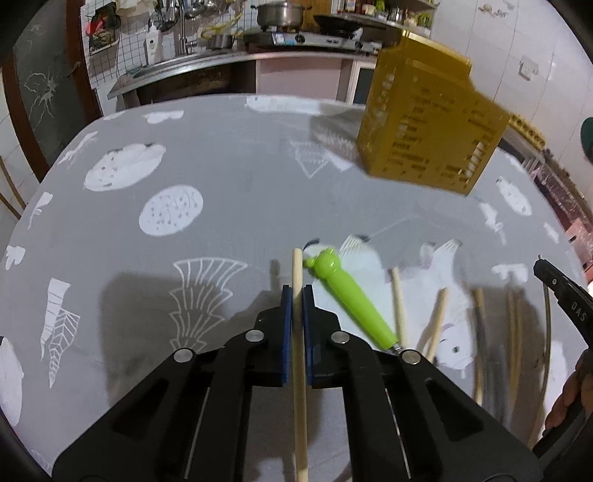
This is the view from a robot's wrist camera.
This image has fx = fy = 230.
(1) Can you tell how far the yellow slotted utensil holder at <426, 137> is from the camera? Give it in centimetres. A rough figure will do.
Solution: approx. 18 centimetres
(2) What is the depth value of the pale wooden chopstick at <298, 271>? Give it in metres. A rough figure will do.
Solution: approx. 0.13 metres
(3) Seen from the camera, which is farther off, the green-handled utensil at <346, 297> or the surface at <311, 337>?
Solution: the green-handled utensil at <346, 297>
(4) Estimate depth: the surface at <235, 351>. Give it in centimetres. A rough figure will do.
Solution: approx. 6 centimetres
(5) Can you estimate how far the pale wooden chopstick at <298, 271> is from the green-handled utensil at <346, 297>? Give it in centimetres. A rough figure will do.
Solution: approx. 4 centimetres
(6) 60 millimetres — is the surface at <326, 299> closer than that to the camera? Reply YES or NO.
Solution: NO
